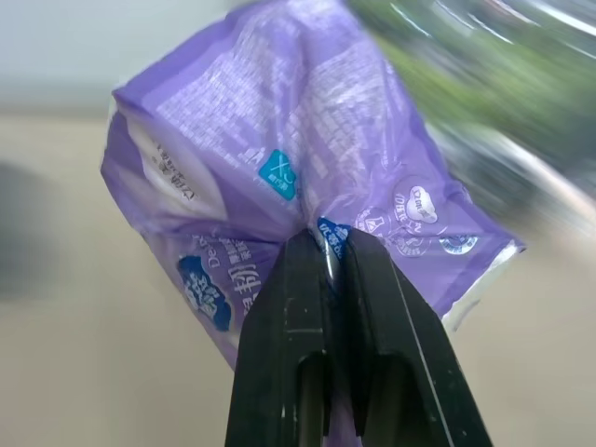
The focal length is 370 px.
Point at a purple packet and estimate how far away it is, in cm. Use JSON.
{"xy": [276, 126], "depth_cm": 10.7}
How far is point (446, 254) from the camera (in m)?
0.12
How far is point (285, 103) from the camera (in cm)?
11.1
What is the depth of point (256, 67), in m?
0.12
